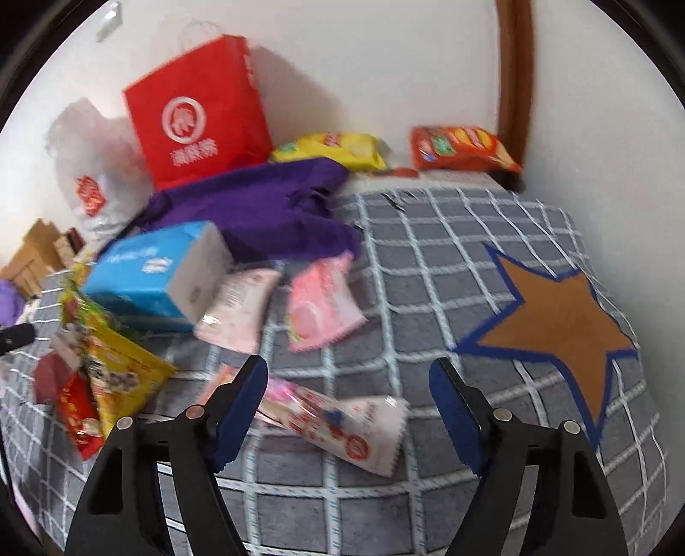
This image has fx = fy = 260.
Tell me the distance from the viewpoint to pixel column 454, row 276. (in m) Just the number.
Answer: 0.199
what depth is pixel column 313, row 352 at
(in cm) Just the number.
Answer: 16.6
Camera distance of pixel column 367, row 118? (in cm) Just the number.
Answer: 41.2
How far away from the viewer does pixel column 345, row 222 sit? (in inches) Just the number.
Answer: 10.5
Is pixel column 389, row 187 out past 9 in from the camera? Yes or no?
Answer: yes
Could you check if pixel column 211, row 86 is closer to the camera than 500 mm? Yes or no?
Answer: yes
